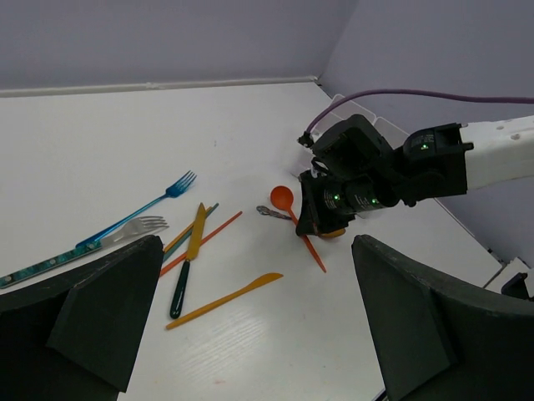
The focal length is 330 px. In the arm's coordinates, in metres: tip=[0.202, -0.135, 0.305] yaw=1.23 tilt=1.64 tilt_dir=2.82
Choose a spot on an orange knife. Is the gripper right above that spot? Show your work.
Orange knife: at (177, 304)
Where the gripper would land: (178, 396)
Error right in the picture ~ -0.020 m
Error up in the picture ~ 0.101 m
Picture right, in the arm's axes = (cos(yaw), sin(yaw)) = (cos(1.23), sin(1.23)) = (0.334, 0.942)
Picture up, in the arm's axes = (-sin(yaw), cos(yaw)) = (-0.942, 0.334)
Move = error right * picture right + error up * picture up = -0.020 * (0.334, 0.942) + 0.101 * (-0.942, 0.334) = (-0.102, 0.015) m
Target = tip + move = (0.202, -0.135) + (-0.102, 0.015) = (0.100, -0.120) m
Distance to move = sqrt((-0.102)**2 + 0.015**2) = 0.103 m
Lined up (within 0.02 m)? 0.103 >= 0.02, so no
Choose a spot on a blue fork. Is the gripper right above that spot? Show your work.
Blue fork: at (184, 183)
Where the gripper would land: (178, 396)
Error right in the picture ~ -0.048 m
Error up in the picture ~ 0.317 m
Picture right, in the arm's axes = (cos(yaw), sin(yaw)) = (cos(1.23), sin(1.23)) = (0.334, 0.942)
Picture up, in the arm's axes = (-sin(yaw), cos(yaw)) = (-0.942, 0.334)
Move = error right * picture right + error up * picture up = -0.048 * (0.334, 0.942) + 0.317 * (-0.942, 0.334) = (-0.315, 0.061) m
Target = tip + move = (0.202, -0.135) + (-0.315, 0.061) = (-0.113, -0.074) m
Distance to move = sqrt((-0.315)**2 + 0.061**2) = 0.321 m
Lined up (within 0.02 m)? 0.321 >= 0.02, so no
